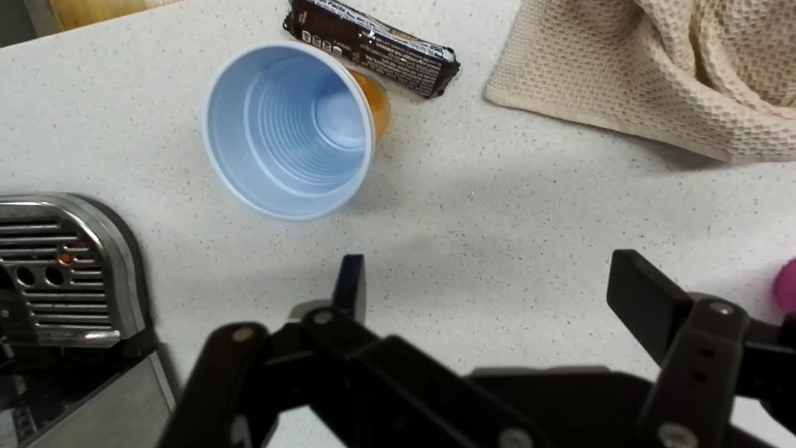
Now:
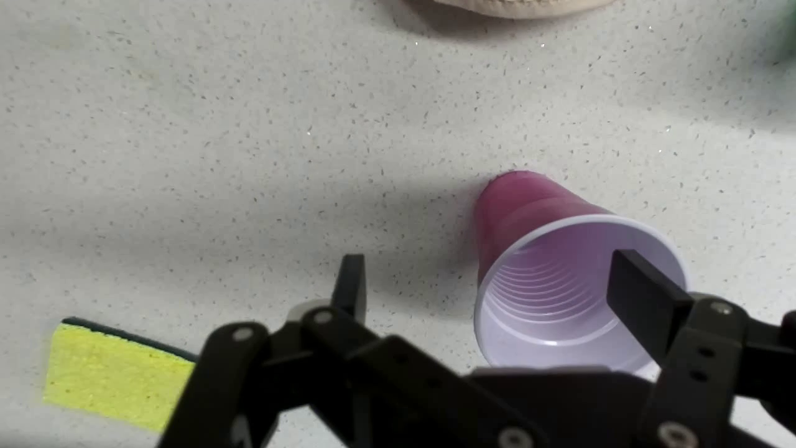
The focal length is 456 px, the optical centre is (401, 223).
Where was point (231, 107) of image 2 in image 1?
[541, 261]
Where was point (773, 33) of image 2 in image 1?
out of view
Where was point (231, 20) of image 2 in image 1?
[535, 202]
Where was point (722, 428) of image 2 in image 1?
on the gripper
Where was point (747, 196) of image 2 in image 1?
out of view
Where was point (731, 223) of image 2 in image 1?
out of view
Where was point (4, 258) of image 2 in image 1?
hidden
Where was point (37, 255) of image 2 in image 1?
hidden
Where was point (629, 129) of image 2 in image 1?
out of view
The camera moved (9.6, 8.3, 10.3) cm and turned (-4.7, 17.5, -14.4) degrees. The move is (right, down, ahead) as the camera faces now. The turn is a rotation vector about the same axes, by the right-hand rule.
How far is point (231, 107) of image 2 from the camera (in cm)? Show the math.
Same point in image 1: (541, 261)
Lens distortion: small
Corrected for the turn = (541, 261) rotated by (4.7, -17.5, 14.4) degrees = (390, 238)
Shift in x = 390 - 231 = 159 px
Pixels from centre = 390 - 401 = -11 px
Depth = (focal length * move right - pixels from centre * move ahead) / shift = (456 * 9.6 - (-11) * 10.3) / 159 = (4377.6 - (-113.3)) / 159 = 4490.9 / 159 = 28.2 cm
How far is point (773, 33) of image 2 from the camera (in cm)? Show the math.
Same point in image 1: out of view, so can't triangulate
Depth: about 26.5 cm
